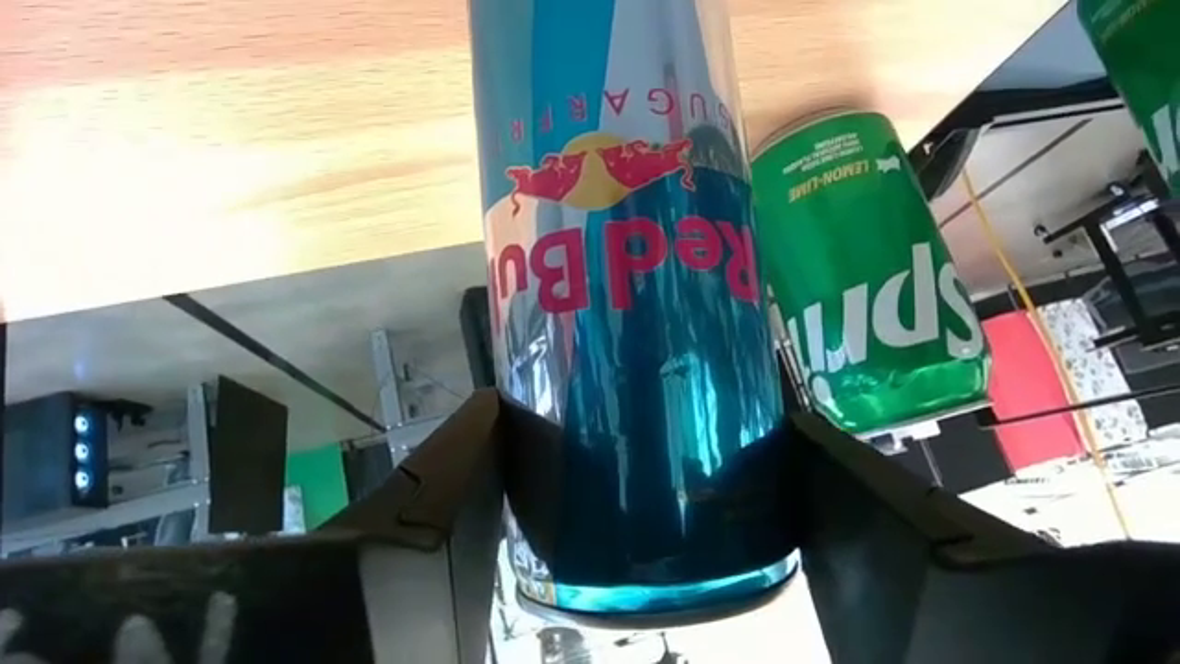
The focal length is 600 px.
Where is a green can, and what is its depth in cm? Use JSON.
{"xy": [858, 268], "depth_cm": 21.1}
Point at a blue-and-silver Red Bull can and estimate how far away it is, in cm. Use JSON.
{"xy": [633, 343], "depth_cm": 9.0}
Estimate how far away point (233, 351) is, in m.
2.56
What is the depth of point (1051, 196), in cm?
304.2
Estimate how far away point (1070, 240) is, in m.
3.46
